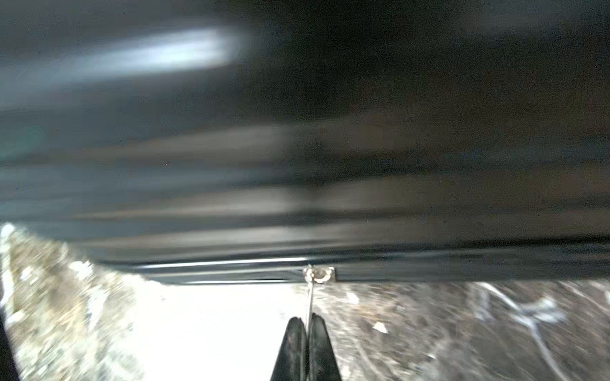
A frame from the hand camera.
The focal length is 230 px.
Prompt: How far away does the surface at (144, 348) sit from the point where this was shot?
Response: 20.4 centimetres

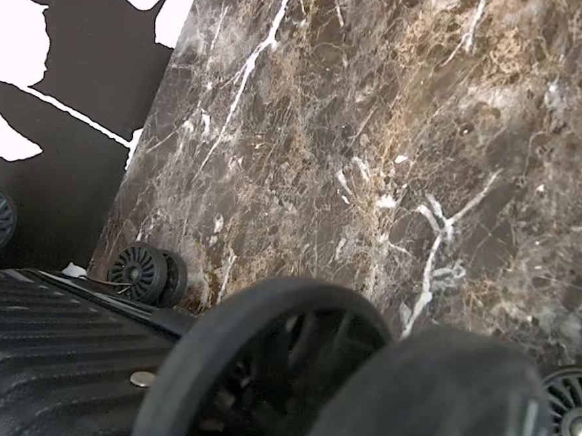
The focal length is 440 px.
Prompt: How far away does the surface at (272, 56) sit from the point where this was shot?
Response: 42.4 centimetres

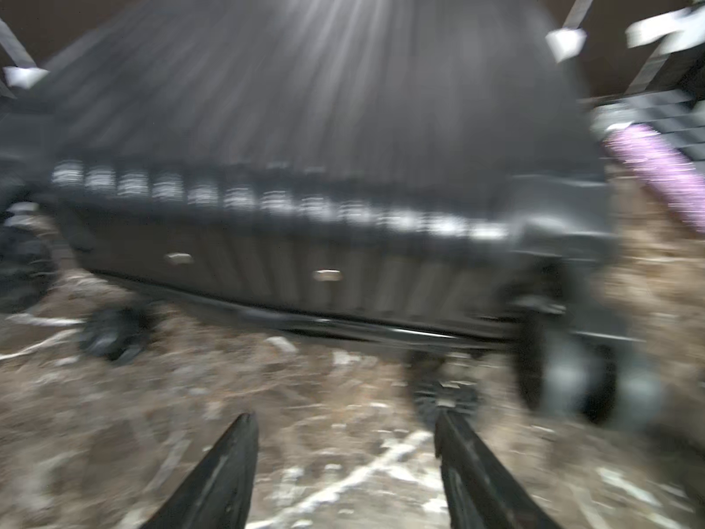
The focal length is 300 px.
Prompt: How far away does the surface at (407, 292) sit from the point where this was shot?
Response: 17.8 centimetres

